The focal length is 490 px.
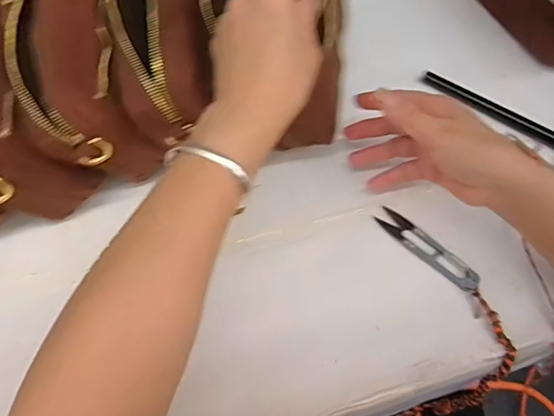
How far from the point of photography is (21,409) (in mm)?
235

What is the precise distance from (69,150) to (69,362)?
0.592 ft

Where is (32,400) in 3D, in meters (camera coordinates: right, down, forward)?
(-0.115, 0.090, 0.234)

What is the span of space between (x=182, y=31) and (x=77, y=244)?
0.20m

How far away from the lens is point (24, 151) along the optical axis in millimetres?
366

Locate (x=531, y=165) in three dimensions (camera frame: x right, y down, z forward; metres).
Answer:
(0.183, -0.030, 0.345)

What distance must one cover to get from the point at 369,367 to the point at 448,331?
71 millimetres

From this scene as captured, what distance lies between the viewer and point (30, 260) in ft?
1.38

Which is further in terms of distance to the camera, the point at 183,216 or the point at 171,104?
the point at 171,104

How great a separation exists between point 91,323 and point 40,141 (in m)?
0.18

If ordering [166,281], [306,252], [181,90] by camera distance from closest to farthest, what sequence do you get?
[166,281]
[181,90]
[306,252]

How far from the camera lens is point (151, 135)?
38.6 centimetres

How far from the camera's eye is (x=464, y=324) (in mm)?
389

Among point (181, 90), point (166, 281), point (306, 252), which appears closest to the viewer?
point (166, 281)

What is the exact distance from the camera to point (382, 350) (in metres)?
0.38

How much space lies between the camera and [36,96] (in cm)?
35.8

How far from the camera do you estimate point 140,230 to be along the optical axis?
0.874 ft

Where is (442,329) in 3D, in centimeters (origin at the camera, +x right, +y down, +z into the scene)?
(13.2, 9.7, 38.7)

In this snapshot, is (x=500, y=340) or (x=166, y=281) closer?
(x=166, y=281)

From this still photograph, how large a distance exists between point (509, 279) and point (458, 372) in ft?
0.33

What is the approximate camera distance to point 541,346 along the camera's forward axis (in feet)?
1.30

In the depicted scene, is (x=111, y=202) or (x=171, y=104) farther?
(x=111, y=202)

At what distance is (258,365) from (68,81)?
0.837 ft
